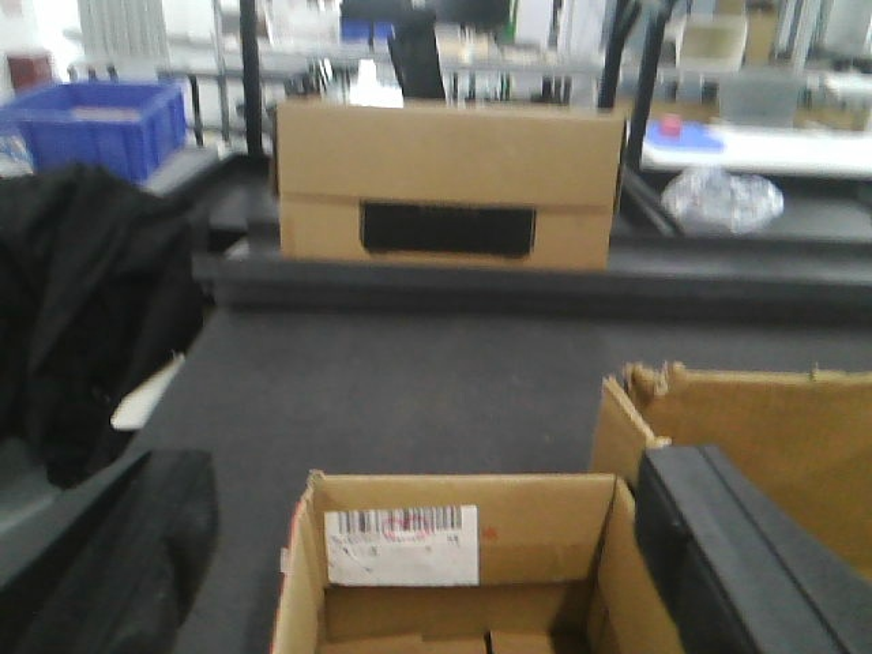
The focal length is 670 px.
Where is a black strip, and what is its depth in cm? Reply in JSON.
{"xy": [448, 230], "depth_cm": 92.0}
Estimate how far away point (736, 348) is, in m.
0.88
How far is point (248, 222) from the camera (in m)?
1.07
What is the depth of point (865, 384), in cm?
46.7
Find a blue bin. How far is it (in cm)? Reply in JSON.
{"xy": [94, 123], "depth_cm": 136.3}
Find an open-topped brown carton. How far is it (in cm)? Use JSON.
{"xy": [545, 525], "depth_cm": 44.3}
